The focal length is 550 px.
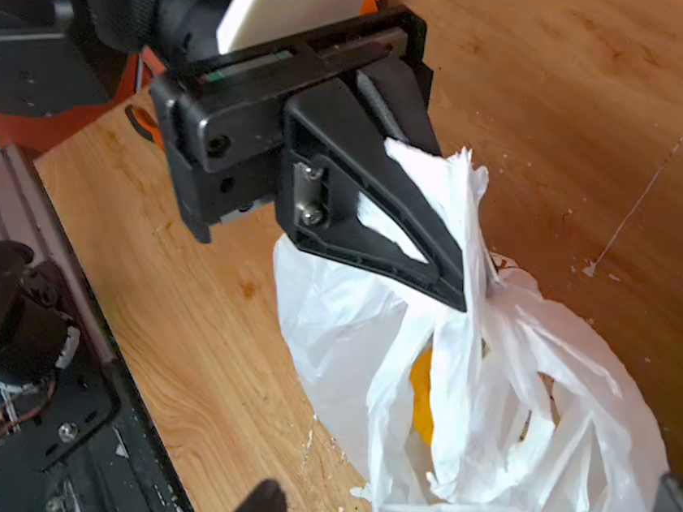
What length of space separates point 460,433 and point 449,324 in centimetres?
3.1

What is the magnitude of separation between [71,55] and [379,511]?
0.19m

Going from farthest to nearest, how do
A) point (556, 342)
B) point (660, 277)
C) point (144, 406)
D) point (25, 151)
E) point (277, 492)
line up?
point (25, 151) → point (144, 406) → point (660, 277) → point (556, 342) → point (277, 492)

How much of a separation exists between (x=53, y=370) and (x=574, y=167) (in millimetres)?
497

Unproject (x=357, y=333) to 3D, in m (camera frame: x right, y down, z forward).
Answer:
(0.009, 0.028, 0.232)

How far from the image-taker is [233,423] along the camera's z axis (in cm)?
49.0

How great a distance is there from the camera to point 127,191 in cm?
67.1

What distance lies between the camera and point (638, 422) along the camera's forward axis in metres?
0.14

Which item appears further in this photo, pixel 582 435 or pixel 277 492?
pixel 582 435

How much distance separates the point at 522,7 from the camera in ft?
1.96

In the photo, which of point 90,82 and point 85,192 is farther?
point 85,192

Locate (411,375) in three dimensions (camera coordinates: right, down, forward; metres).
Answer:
(0.027, 0.040, 0.206)

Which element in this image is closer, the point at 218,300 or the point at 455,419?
the point at 455,419

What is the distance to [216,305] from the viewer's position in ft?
1.81

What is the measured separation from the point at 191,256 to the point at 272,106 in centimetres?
43.8

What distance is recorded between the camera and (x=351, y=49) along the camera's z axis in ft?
0.61

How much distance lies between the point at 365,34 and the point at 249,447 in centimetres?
36.1

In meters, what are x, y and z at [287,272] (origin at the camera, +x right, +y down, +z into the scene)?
(-0.020, 0.005, 0.250)

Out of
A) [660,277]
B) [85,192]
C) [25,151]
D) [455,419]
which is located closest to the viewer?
[455,419]

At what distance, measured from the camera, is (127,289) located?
0.60m

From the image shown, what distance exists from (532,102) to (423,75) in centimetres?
37.7

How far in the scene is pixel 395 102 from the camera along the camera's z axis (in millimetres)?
178

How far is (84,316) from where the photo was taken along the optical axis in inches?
23.66
